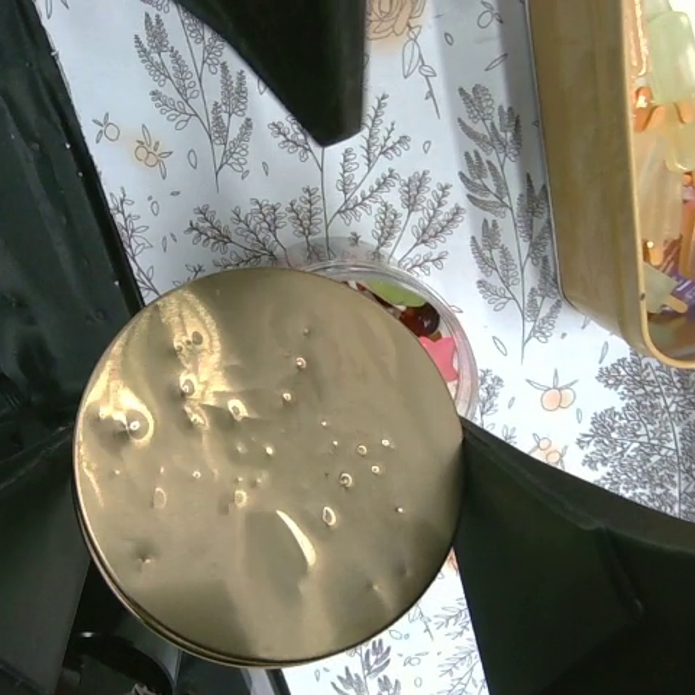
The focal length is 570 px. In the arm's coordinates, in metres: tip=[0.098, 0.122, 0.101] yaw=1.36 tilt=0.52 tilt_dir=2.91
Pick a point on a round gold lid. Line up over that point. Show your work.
Round gold lid: at (268, 440)
Going straight down, the gripper lands at: (274, 427)
Error right in the image ≈ -0.002 m
Error up in the image ≈ 0.012 m (measured parallel to the ground, though from here the point appears below the landing spot)
Image right, in the arm's axes = (cos(yaw), sin(yaw)) = (cos(1.36), sin(1.36)) = (0.209, 0.978)
Image up, in the arm's axes = (-sin(yaw), cos(yaw)) = (-0.978, 0.209)
Move = error right × image right + error up × image up = -0.002 × (0.209, 0.978) + 0.012 × (-0.978, 0.209) = (-0.012, 0.001) m
New position = tip + move = (0.098, 0.122) + (-0.012, 0.001) = (0.086, 0.123) m
Distance to move = √((-0.012)² + 0.001²) = 0.012 m
Already lined up (within 0.02 m)? 0.012 < 0.02, so yes
